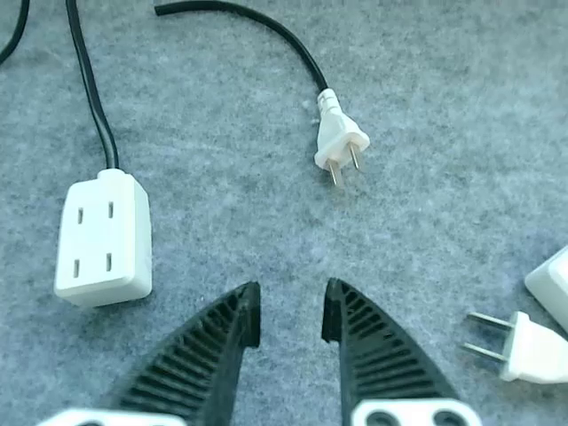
Direction check: does moving the white outlet socket to the white two-prong plug mean going left or right in the image? Right.
To get to the white two-prong plug, what vertical direction in the photo does the white outlet socket need to move in? Up.
